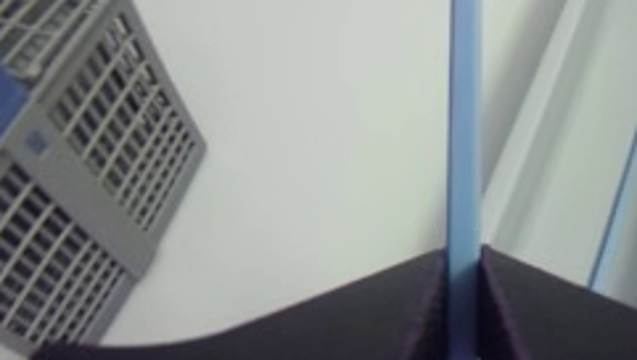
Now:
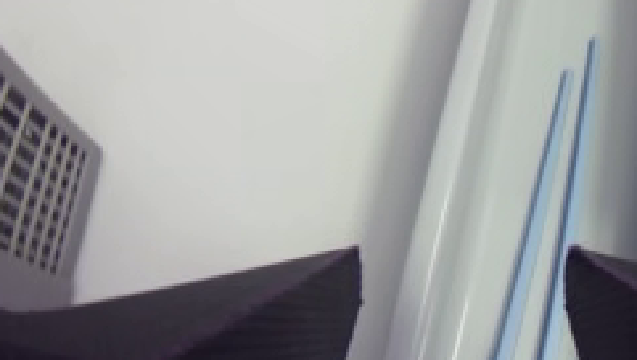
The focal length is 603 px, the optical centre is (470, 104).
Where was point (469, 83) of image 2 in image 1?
[531, 121]
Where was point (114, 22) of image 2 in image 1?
[233, 47]
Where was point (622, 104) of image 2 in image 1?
out of view
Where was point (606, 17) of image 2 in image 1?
out of view
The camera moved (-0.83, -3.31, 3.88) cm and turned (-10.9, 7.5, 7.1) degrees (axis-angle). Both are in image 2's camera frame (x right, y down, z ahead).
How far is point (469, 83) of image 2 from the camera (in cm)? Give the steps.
Same point in image 1: (531, 121)
Lens distortion: small
With the camera's turn undone = (531, 121) rotated by (10.9, -7.5, -7.1) degrees = (447, 3)
Disparity in y = 3 - 83 = -80 px
Pixels from centre = 3 - 104 = -101 px
Depth = (focal length * move down - pixels from centre * move ahead) / disparity = (603 * (-3.31) - (-101) * 3.88) / (-80) = (-1995.93 - (-391.88)) / (-80) = -1604.05 / (-80) = 20.1 cm
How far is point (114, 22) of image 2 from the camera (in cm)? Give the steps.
Same point in image 1: (233, 47)
Lens distortion: too large to triangulate
Depth by eye: about 26.6 cm
